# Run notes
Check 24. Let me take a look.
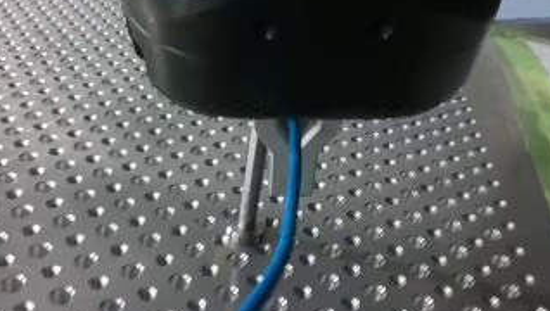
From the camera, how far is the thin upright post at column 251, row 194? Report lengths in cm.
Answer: 22.9
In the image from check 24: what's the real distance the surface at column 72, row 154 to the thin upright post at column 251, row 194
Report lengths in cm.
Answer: 11.0
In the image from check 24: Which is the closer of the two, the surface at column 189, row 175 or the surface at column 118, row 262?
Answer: surface at column 118, row 262
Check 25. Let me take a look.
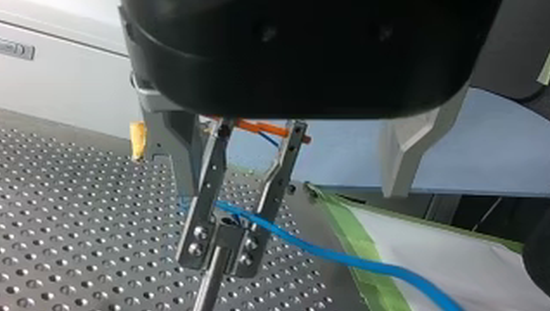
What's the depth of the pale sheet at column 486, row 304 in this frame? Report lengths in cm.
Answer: 52.6
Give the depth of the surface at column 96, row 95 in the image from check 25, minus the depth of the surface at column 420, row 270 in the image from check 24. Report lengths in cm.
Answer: 80.7
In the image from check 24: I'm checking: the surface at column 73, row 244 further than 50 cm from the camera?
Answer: no
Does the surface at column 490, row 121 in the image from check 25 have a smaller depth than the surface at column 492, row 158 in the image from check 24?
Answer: no
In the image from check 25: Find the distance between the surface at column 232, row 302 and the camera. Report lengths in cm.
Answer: 36.8
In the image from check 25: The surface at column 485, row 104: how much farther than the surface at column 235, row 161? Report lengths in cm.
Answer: 35.8
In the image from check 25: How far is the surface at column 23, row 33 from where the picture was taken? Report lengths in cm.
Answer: 99.3
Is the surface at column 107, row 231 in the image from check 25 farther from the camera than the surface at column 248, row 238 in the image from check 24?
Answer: yes
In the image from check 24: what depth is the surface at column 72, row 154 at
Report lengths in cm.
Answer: 27.6
